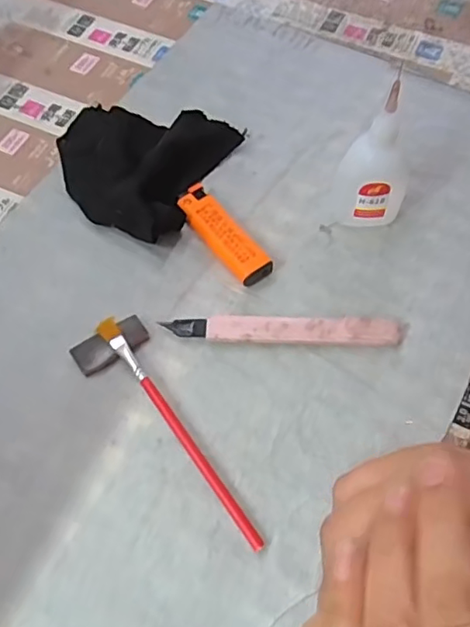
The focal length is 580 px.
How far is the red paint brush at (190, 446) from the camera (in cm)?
31.3
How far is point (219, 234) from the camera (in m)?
0.366
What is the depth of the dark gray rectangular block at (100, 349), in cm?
33.6
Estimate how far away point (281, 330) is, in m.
0.335
